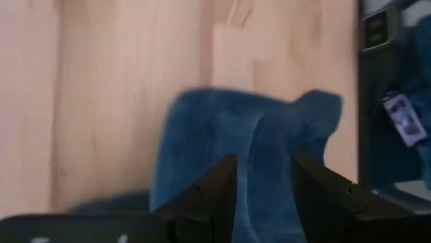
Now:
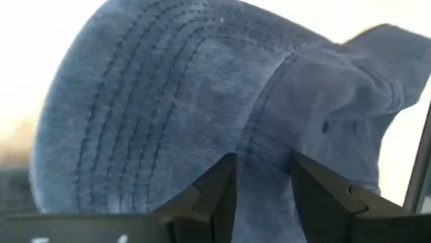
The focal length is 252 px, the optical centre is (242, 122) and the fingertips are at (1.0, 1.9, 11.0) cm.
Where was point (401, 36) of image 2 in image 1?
[323, 95]
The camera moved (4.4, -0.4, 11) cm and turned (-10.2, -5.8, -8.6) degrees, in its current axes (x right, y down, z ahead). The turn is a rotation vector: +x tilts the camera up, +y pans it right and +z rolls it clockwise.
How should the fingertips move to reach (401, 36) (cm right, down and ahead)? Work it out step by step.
Same point in image 1: (323, 95)
Lens distortion: too large to triangulate
Depth by eye ≈ 17.9 cm
Right of the camera ≈ 11.5 cm
Down from the camera ≈ -6.2 cm
From the fingertips = (right, down, depth) - fingertips = (11.5, -6.2, 17.9) - (1.0, 1.9, 11.0) = (10.5, -8.1, 6.9) cm
Between the fingers? no
